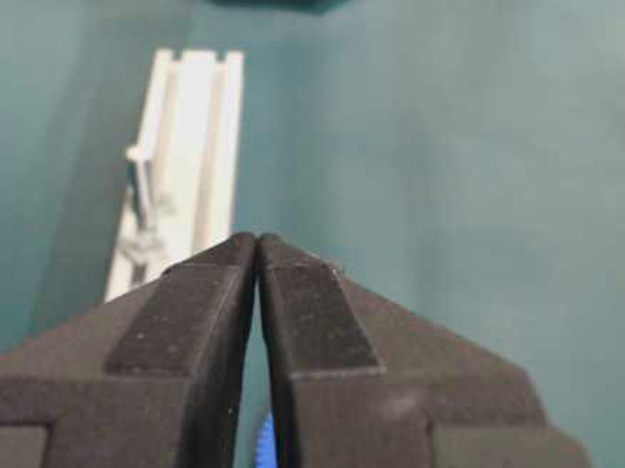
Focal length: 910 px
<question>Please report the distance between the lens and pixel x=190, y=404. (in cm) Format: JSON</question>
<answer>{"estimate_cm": 9.5}</answer>
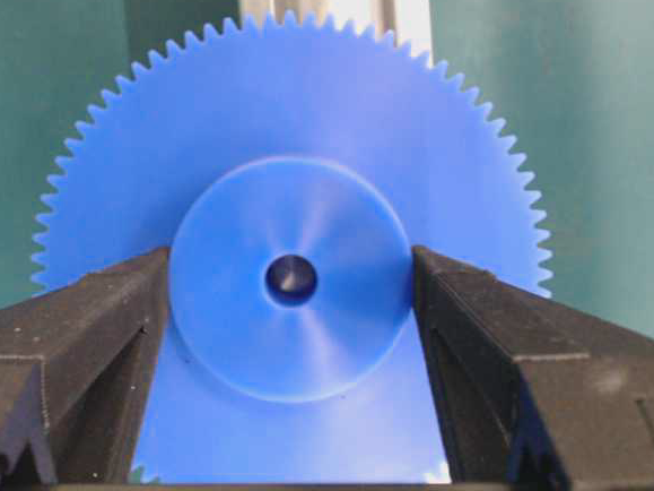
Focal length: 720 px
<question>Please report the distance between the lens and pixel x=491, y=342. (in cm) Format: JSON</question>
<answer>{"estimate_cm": 10.8}</answer>
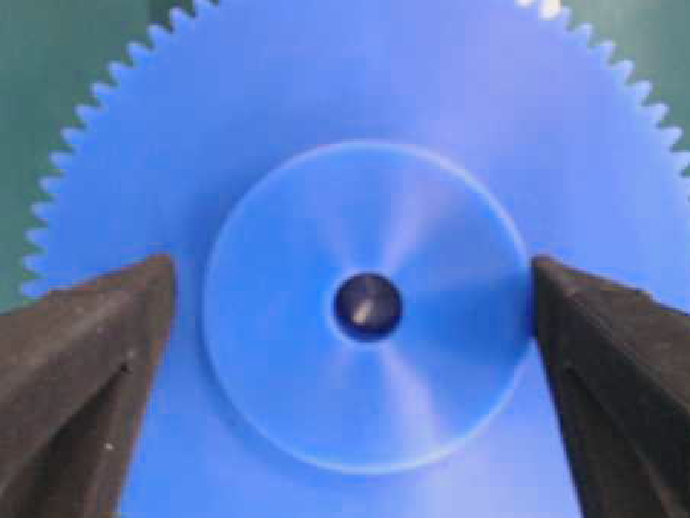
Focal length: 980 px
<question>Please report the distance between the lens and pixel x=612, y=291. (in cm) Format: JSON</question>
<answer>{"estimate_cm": 13.7}</answer>
